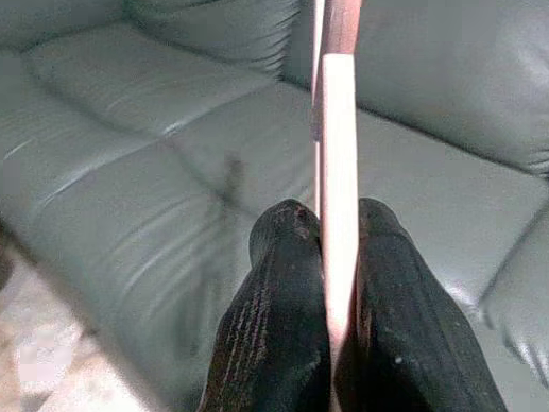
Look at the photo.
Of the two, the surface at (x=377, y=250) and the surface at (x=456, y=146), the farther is the surface at (x=456, y=146).
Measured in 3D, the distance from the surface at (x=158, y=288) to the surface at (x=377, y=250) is 0.447 m.
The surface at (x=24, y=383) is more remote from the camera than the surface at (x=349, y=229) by 0.794 m.
